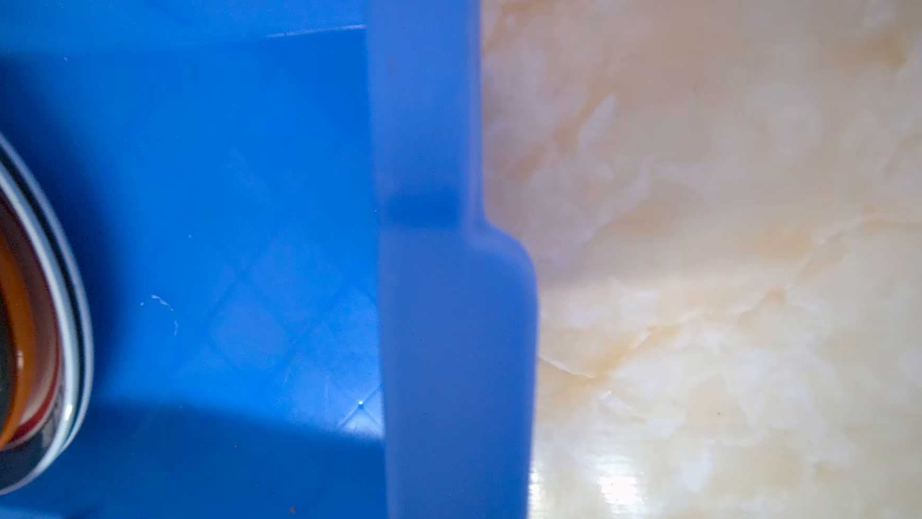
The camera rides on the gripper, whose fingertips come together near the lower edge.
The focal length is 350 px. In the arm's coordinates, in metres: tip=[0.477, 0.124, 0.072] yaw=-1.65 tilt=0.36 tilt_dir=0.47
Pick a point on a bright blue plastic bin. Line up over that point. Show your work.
Bright blue plastic bin: pixel (182, 119)
Where the gripper would land: (476, 409)
Offset right in the picture ≈ -0.114 m
Offset up in the picture ≈ 0.107 m
Picture right, in the arm's axes = (cos(yaw), sin(yaw)) = (cos(-1.65), sin(-1.65)) = (-0.079, -0.997)
Picture up, in the arm's axes = (-sin(yaw), cos(yaw)) = (0.997, -0.079)
Move = offset right × picture right + offset up × picture up = -0.114 × (-0.079, -0.997) + 0.107 × (0.997, -0.079) = (0.116, 0.105) m
Target = tip + move = (0.477, 0.124) + (0.116, 0.105) = (0.593, 0.229) m
Distance to move = √(0.116² + 0.105²) = 0.156 m
Lined up already (within 0.02 m)? 0.156 ≥ 0.02, so no
